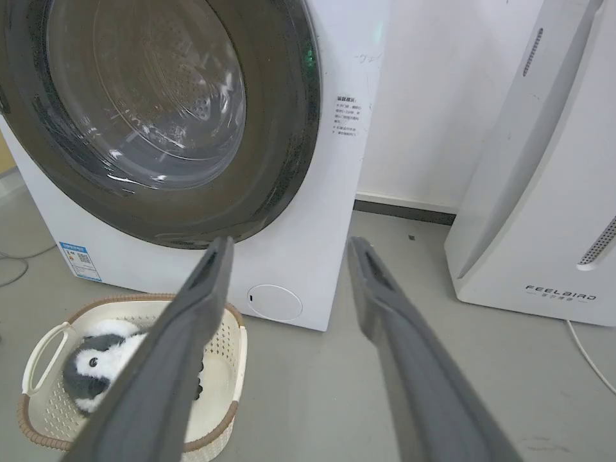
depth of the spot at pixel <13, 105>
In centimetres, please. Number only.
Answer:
42.5
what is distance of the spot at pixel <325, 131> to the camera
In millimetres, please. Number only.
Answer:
405
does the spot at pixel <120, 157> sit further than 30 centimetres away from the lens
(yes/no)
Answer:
Yes
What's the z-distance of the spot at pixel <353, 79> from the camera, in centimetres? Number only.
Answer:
36.2
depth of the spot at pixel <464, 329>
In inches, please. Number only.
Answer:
28.9
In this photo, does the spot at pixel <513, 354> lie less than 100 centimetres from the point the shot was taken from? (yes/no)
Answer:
Yes
